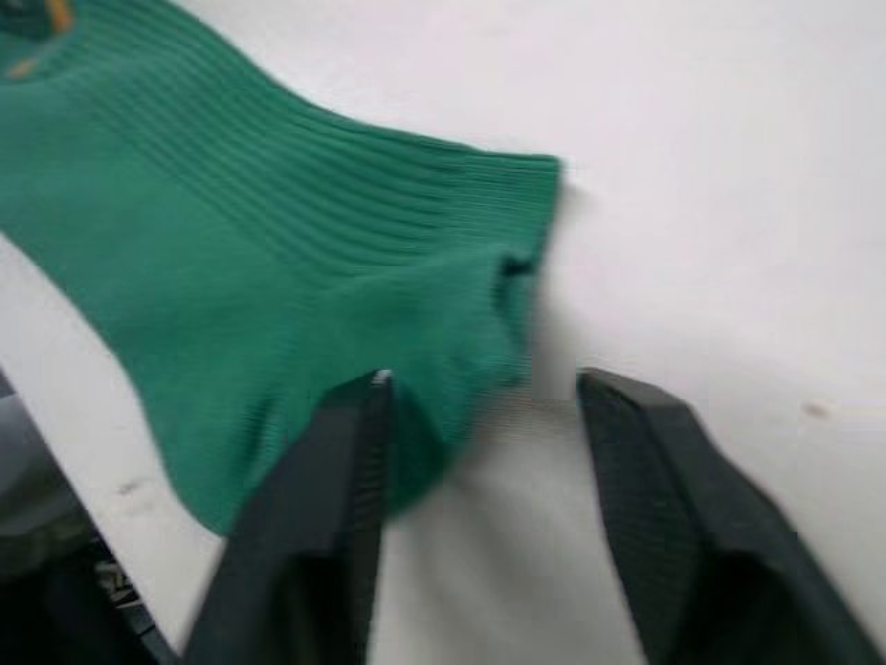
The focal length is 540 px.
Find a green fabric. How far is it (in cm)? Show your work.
Pixel: (263, 248)
Endpoints: (162, 456), (305, 100)
Size in pixels = sqrt((305 - 162)^2 + (456 - 100)^2) = 384 px
Physical size: about 9.3 cm
Depth = focal length * physical size / size in pixels = 540 * 9.3 / 384 = 13.1 cm
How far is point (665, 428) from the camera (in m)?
0.070
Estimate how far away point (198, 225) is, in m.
0.132
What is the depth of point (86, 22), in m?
0.163
